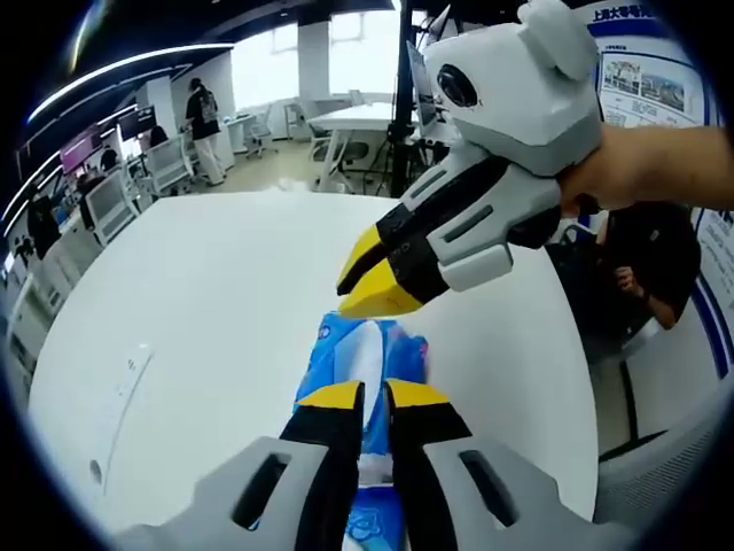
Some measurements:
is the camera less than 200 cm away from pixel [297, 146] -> no
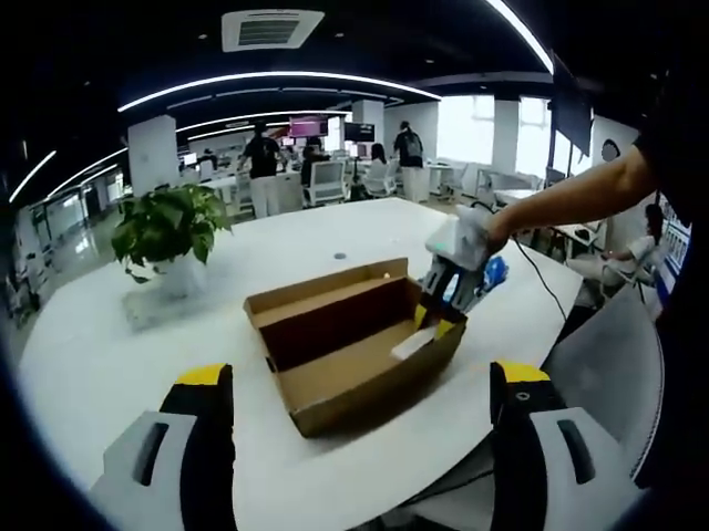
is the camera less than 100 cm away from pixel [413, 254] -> yes
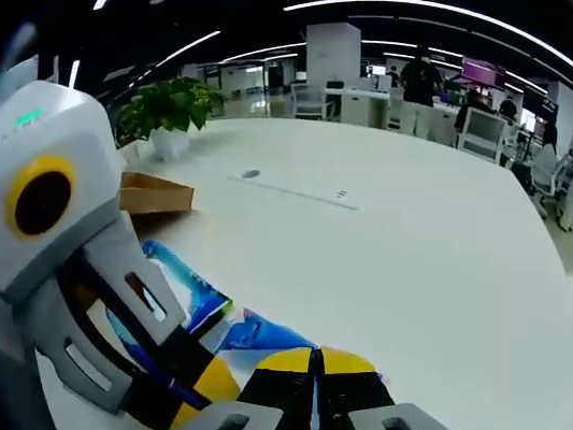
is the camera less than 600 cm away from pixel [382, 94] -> yes
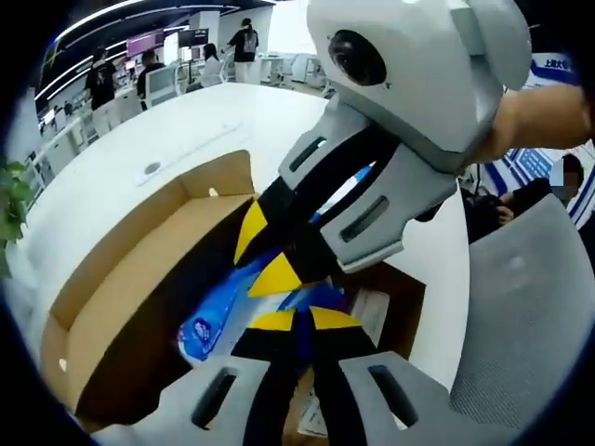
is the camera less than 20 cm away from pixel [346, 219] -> yes
